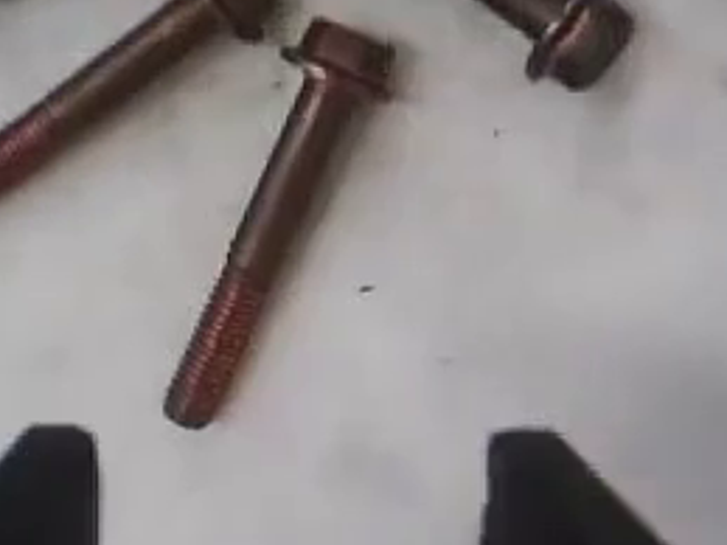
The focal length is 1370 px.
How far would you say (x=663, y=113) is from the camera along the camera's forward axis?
22.5cm

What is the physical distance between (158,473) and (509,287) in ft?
0.227

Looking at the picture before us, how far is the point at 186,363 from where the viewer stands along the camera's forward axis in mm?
235

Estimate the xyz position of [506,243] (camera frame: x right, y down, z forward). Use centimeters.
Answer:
(2.4, -0.5, 23.0)

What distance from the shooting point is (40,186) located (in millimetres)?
247

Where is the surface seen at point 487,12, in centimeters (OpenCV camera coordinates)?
(2.1, -4.4, 23.0)

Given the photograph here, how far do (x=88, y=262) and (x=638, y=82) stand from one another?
101 millimetres

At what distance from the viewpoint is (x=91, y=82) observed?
235 millimetres

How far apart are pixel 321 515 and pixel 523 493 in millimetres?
134

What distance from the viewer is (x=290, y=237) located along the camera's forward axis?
23.2cm

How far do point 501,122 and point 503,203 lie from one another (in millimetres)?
14

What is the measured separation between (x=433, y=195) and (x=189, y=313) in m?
0.048

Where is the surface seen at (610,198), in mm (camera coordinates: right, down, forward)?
(40, -12, 226)

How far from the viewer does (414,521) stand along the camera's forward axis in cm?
23.3

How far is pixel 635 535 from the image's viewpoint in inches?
3.96

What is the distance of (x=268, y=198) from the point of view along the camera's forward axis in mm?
229

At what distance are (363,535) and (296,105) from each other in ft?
0.238

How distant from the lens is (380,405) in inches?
9.21
